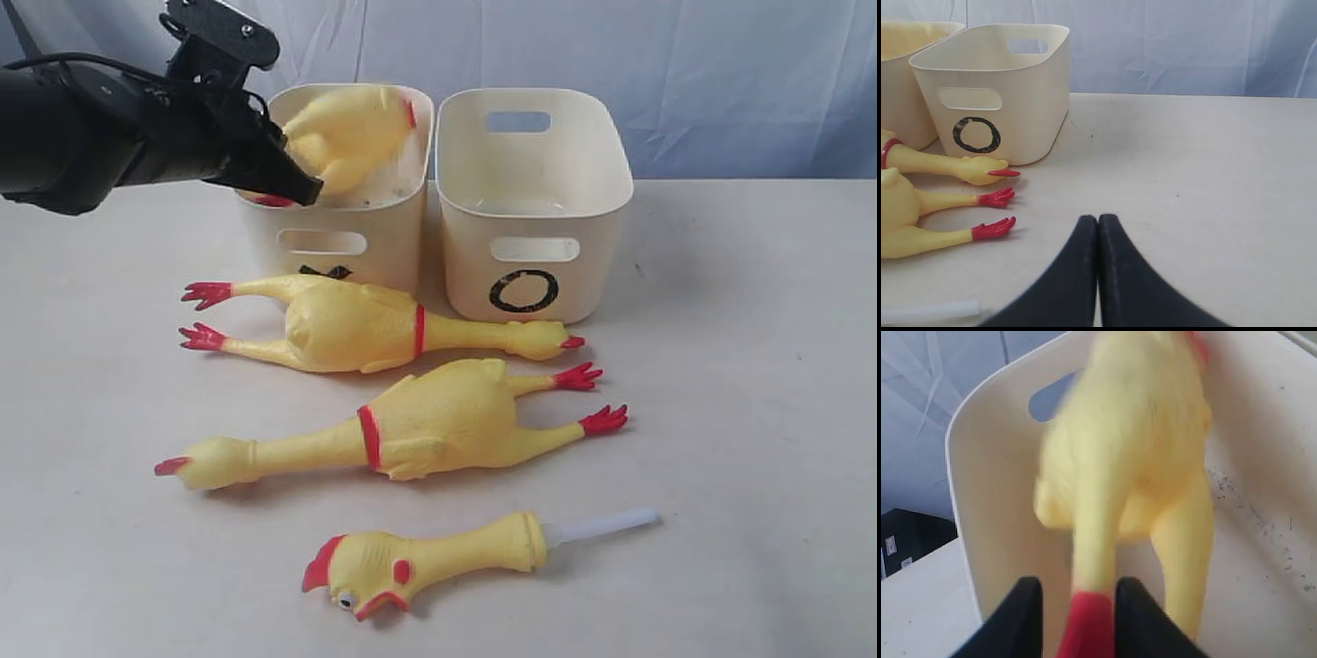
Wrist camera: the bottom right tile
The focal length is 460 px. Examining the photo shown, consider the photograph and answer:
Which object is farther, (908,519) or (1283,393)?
(908,519)

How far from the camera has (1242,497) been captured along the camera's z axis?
0.344 meters

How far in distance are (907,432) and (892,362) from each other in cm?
9.4

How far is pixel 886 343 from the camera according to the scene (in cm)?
42.0

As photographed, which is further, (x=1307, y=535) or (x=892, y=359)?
(x=892, y=359)

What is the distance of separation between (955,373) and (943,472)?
15.2 centimetres

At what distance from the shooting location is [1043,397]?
1.063 ft

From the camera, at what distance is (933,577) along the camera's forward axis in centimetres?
39.6

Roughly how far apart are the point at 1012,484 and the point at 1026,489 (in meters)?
0.017

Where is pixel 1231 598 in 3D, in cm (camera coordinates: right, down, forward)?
(8.6, 6.8, 30.7)

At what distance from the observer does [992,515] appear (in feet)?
0.824

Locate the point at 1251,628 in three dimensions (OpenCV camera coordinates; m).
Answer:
(0.094, 0.082, 0.292)

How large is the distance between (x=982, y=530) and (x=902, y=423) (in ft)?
1.052

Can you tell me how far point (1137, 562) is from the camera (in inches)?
13.48

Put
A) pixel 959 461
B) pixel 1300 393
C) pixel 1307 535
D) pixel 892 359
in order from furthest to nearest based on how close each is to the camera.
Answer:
1. pixel 892 359
2. pixel 1307 535
3. pixel 959 461
4. pixel 1300 393

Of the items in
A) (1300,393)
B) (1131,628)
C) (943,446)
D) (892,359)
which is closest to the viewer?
(1131,628)

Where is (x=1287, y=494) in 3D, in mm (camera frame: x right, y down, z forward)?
(112, 0, 280)

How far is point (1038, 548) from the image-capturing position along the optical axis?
0.282 meters

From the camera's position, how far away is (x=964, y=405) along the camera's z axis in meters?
0.279

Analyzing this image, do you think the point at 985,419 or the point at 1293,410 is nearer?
the point at 1293,410

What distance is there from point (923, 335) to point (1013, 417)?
189mm

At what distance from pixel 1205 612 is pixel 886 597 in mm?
273

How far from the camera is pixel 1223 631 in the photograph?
11.56 inches
